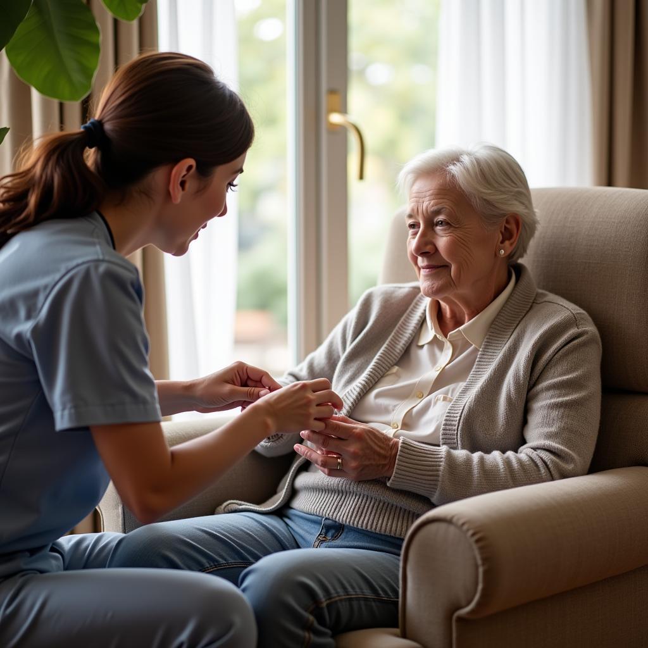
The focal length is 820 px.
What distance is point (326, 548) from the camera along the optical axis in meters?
1.61

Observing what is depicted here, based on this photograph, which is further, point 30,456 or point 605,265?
point 605,265

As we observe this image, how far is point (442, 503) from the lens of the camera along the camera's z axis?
1.58 meters

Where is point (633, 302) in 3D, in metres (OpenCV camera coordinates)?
(0.67, -0.05, 1.79)

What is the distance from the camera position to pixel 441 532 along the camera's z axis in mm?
1292

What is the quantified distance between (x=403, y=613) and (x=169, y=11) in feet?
6.27

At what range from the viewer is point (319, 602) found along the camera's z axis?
1384 mm

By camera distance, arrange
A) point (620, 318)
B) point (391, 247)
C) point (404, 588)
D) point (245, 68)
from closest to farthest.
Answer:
point (404, 588), point (620, 318), point (391, 247), point (245, 68)

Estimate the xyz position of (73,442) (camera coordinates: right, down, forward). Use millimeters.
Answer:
(-373, 177, 1223)

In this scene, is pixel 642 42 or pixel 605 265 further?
pixel 642 42

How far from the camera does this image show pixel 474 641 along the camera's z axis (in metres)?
1.32

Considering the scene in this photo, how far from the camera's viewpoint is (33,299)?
45.4 inches

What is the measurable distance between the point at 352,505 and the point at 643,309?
76cm

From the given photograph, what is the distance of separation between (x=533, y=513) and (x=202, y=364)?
149cm

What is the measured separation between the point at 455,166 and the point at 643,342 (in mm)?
556

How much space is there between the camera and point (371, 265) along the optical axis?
318 centimetres

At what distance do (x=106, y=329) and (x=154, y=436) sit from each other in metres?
0.16

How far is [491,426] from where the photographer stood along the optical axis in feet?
5.47

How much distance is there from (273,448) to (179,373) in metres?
0.74

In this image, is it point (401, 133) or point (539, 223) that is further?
point (401, 133)

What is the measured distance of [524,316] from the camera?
1775 mm

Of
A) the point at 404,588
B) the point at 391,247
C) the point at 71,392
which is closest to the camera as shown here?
the point at 71,392

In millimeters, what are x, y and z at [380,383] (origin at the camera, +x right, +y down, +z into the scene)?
(127, 134, 1858)
